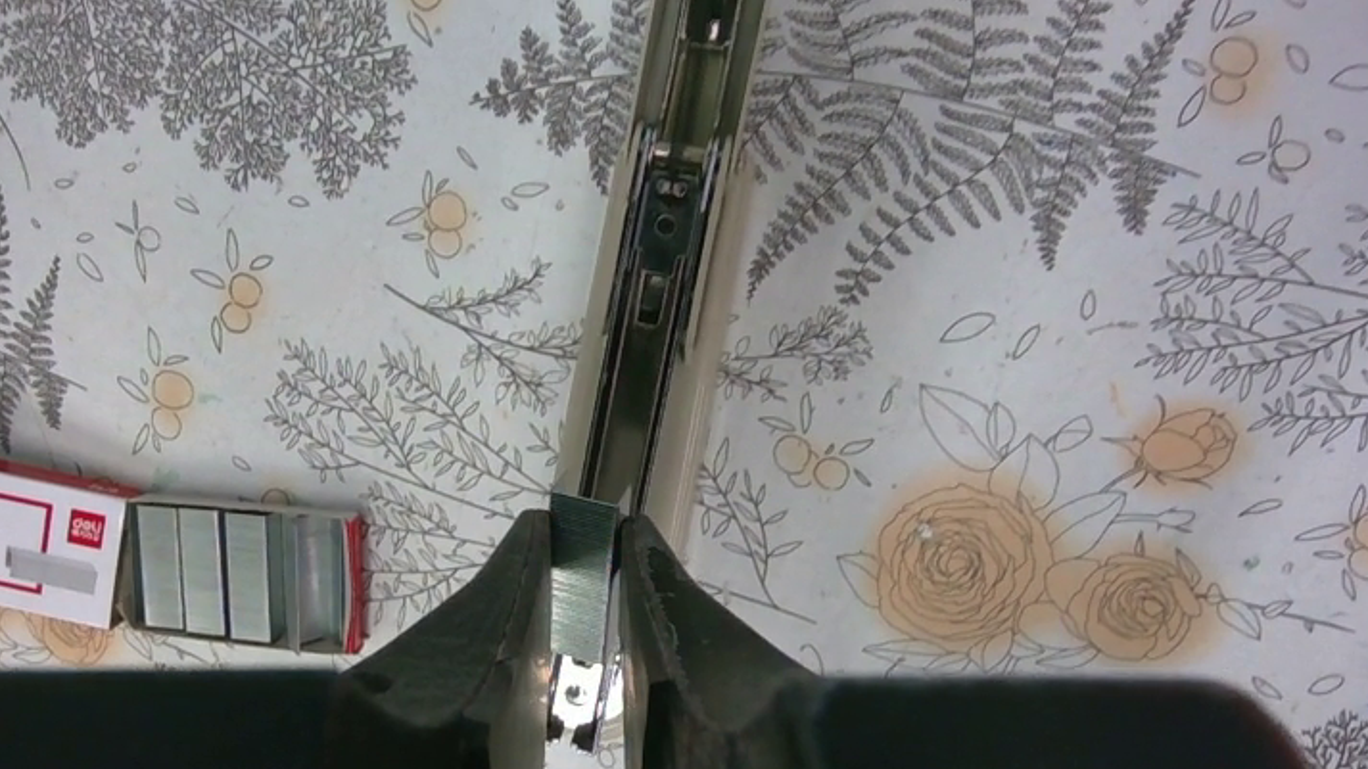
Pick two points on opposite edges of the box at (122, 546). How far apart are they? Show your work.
True size ≈ 4.0 cm
Endpoints: (111, 625), (132, 488)
Apparent size = √((132 - 111)² + (625 - 488)²) = 139 px
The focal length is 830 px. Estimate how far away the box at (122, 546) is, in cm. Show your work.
Distance from the camera = focal length × true size / apparent size = 830 × 4.0 / 139 = 23.9 cm
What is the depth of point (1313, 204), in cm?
17.6
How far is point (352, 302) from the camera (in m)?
0.217
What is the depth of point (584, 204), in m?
0.203
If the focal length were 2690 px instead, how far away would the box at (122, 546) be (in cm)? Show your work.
Distance from the camera = focal length × true size / apparent size = 2690 × 4.0 / 139 = 77.4 cm
